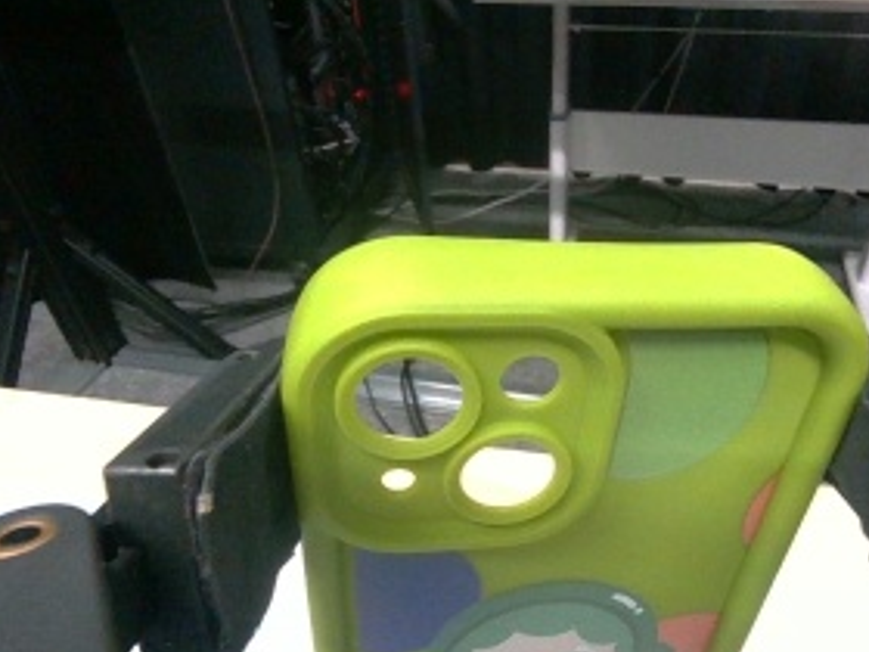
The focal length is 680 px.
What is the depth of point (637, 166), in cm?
159.3
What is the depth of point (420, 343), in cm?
7.4
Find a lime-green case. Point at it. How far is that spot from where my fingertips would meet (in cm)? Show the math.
Where the fingertips would meet: pixel (557, 375), depth ≈ 11.2 cm
Lime-green case: pixel (547, 532), depth ≈ 8.7 cm
Forward = object depth - fingertip depth = 8.7 - 11.2 = -2.5 cm
Right of the fingertips ≈ -0.3 cm
Down from the fingertips ≈ 1.9 cm
Straight-line distance = sqrt(forward^2 + right^2 + down^2) = sqrt((-2.5)^2 + (-0.3)^2 + 1.9^2) = 3.2 cm
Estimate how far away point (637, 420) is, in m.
0.083
